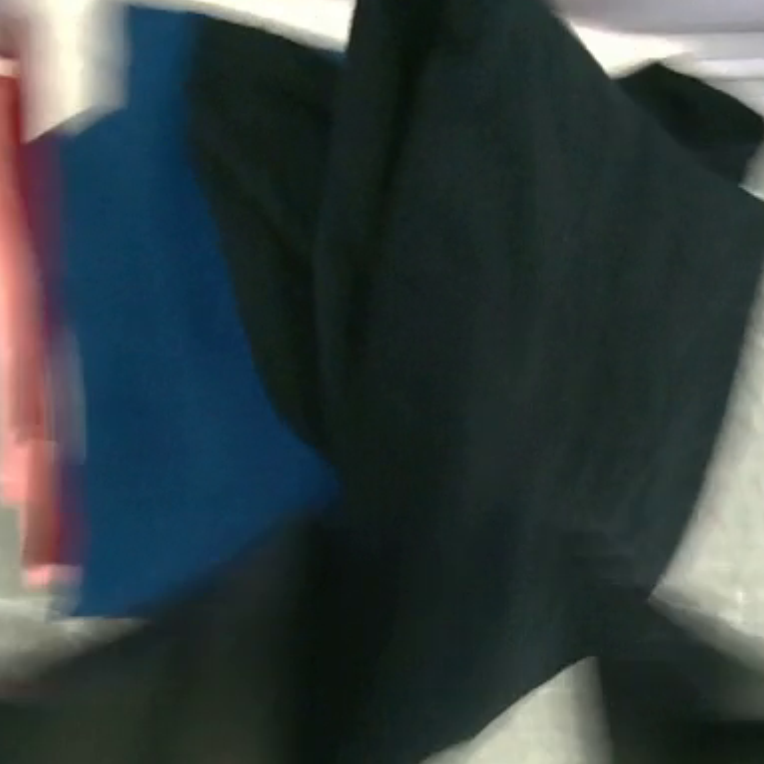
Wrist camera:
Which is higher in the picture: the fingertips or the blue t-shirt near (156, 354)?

the blue t-shirt near (156, 354)

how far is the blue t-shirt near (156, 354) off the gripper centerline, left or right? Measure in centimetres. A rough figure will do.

9 left

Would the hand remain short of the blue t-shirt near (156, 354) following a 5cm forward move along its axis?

yep

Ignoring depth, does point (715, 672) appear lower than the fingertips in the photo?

yep

